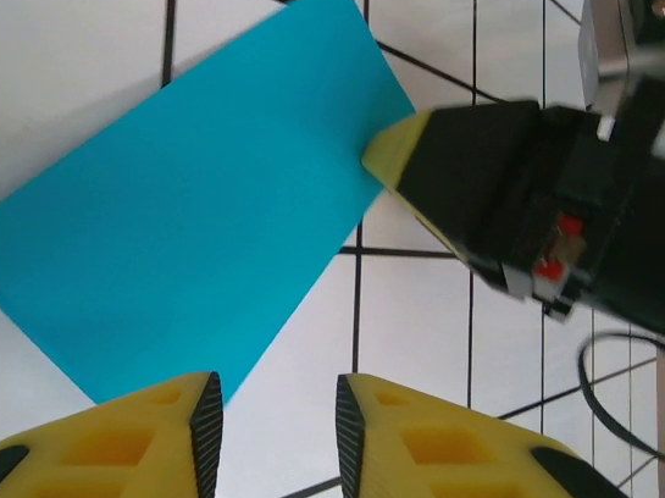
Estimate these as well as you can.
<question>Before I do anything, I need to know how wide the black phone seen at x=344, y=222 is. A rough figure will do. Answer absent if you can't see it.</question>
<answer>absent</answer>
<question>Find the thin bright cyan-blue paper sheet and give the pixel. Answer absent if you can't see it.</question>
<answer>x=189, y=204</answer>
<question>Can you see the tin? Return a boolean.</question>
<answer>false</answer>
